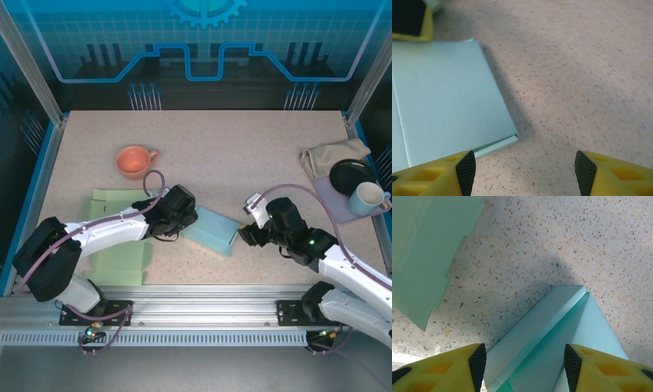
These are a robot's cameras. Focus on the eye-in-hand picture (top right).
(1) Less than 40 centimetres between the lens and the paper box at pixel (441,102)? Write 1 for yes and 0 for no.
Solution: 1
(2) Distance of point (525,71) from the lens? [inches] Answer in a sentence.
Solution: Relative to the camera, point (525,71) sits at a depth of 10.2 inches.
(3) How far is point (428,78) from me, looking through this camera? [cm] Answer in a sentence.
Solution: The distance from the camera to point (428,78) is 18.2 centimetres.
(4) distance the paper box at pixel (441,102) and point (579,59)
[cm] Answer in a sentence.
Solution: The straight-line distance between the paper box at pixel (441,102) and point (579,59) is 22.6 centimetres.
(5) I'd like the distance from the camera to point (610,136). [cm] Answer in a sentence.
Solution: Seen from the camera, point (610,136) lies at a depth of 22.8 centimetres.
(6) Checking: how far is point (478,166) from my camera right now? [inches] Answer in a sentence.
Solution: Point (478,166) lies at roughly 7.9 inches from the camera.
